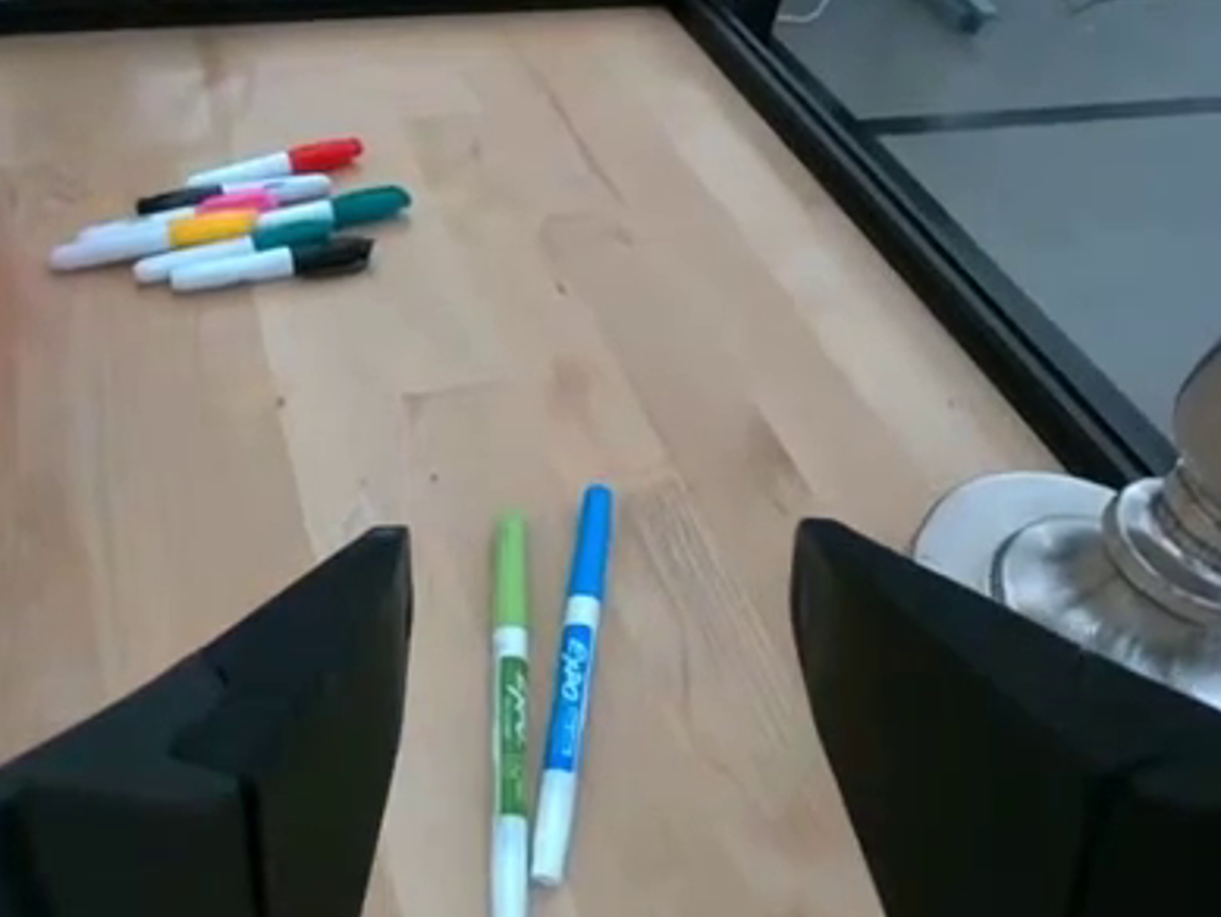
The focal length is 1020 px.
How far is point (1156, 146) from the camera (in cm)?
229.4
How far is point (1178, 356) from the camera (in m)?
1.782
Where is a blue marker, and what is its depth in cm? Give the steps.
Pixel: (597, 507)
Opposite edges: (545, 884), (601, 486)
Apparent size = √((601 − 545)² + (884 − 486)²) = 402 px
Actual size ≈ 12.8 cm
Depth = focal length × actual size ÷ apparent size = 1020 × 12.8 ÷ 402 = 32.5 cm
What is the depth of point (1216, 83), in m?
2.539
